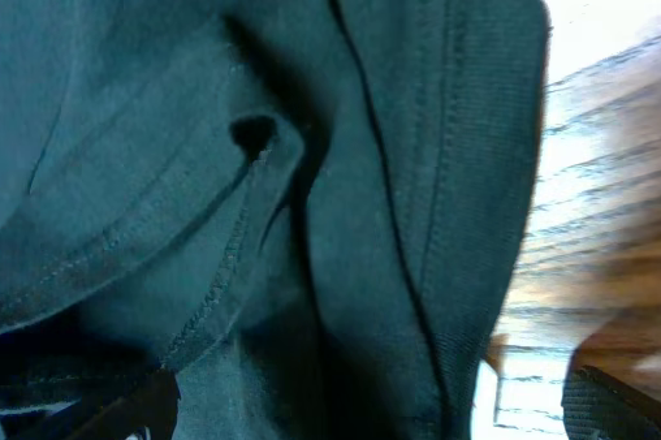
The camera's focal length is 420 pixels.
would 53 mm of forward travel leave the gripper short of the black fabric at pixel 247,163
No
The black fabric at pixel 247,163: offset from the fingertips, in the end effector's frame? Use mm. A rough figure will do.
31 mm left, 43 mm up, 33 mm forward
